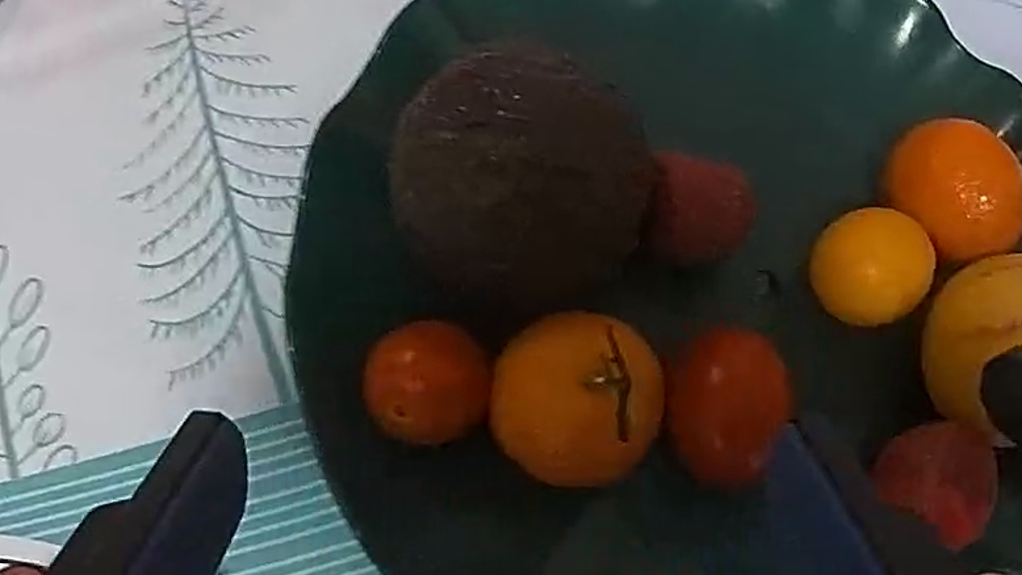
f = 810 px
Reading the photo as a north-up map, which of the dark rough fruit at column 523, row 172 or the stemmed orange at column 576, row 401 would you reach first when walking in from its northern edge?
the dark rough fruit
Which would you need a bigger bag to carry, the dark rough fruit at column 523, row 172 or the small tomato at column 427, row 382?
the dark rough fruit
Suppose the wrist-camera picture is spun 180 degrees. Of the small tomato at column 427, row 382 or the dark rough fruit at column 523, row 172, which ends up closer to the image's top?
the small tomato
